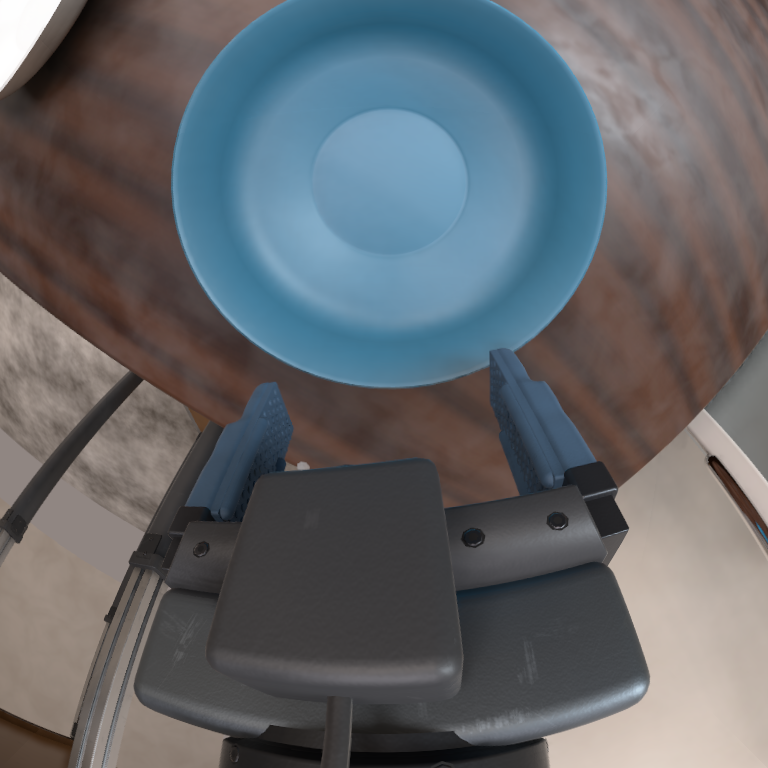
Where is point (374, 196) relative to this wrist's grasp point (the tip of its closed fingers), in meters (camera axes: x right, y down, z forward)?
(-0.005, -0.101, 0.008)

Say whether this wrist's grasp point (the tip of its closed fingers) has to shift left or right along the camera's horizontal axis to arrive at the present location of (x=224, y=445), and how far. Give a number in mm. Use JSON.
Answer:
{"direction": "left", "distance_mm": 58}

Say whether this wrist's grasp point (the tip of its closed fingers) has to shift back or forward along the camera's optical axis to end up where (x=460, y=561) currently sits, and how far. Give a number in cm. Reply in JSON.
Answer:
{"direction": "back", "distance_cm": 9.9}

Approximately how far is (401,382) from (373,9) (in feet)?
0.58

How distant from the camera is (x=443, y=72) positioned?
0.400 feet

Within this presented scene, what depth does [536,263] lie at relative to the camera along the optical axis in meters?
0.16

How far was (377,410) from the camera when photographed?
0.25 meters

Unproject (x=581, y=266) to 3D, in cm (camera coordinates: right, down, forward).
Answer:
(8.9, -5.3, 13.6)

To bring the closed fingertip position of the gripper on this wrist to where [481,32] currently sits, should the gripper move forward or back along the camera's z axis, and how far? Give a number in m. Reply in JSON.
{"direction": "back", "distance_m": 0.065}

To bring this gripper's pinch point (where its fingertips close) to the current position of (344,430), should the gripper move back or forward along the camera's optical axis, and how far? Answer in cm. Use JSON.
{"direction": "forward", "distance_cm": 9.8}

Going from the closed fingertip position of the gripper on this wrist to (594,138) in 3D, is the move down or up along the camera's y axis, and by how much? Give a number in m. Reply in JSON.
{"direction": "up", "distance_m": 0.107}

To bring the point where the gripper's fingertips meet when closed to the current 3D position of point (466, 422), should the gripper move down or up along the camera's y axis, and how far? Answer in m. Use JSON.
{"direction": "down", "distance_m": 0.024}

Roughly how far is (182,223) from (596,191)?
0.596ft

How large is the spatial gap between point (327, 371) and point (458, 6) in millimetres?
179

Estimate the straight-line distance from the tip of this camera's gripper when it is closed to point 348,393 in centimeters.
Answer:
8.5

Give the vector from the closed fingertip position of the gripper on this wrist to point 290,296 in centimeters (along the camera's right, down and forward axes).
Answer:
(-5.0, -5.0, 2.0)

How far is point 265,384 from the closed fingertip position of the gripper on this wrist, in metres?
0.05

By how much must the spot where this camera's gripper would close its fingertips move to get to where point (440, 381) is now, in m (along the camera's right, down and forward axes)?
(0.027, -0.005, 0.009)

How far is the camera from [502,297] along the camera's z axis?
0.565 ft

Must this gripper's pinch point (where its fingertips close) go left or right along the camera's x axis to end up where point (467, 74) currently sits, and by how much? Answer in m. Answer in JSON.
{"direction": "right", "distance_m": 0.039}
